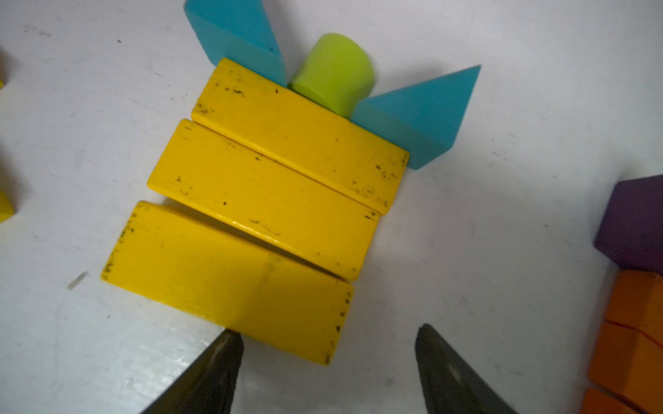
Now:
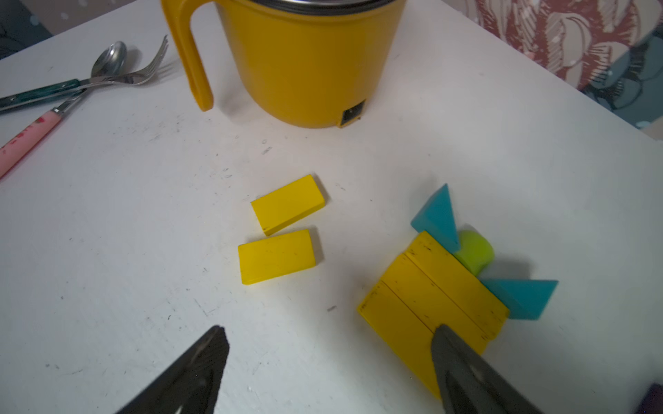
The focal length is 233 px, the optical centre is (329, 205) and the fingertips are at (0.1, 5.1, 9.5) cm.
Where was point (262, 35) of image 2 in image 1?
out of view
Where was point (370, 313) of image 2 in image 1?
[127, 274]
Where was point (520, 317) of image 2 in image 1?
[427, 156]
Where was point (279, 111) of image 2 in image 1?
out of view
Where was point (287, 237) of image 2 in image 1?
out of view
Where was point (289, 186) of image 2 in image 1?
out of view
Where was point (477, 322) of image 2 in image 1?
[355, 194]
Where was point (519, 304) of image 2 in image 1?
[421, 134]
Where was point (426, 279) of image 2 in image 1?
[243, 152]
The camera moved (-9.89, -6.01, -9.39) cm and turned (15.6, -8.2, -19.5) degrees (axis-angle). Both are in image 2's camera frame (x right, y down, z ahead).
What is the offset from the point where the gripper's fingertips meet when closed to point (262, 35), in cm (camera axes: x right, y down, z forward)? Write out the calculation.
Match in image 1: out of view, so can't triangulate
Estimated depth: about 15.9 cm
Right of the camera: about -4.5 cm
Down from the camera: about -10.9 cm
Offset = (right, down, depth) - fingertips = (-4.5, -10.9, 15.9) - (0.1, 5.1, 9.5) = (-4.6, -16.0, 6.4) cm
Between the fingers? no
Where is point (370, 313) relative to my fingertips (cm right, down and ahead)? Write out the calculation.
Match in image 1: (127, 274)
Lens distortion: small
Without the rotation = (127, 274) rotated by (-15.6, 8.2, 19.5) degrees = (146, 269)
Shift in x = 146 - 370 = -224 px
Pixels from centre = 146 - 329 = -183 px
Depth = (focal length * move right - pixels from centre * move ahead) / shift = (233 * (-9.89) - (-183) * (-9.39)) / (-224) = (-2304.37 - 1718.37) / (-224) = -4022.74 / (-224) = 18.0 cm
Right of the camera: about 3.1 cm
Down from the camera: about 7.8 cm
Offset = (right, down, depth) - fingertips = (3.1, 7.8, 18.0) - (0.1, 5.1, 9.5) = (3.0, 2.7, 8.5) cm
Between the fingers? no
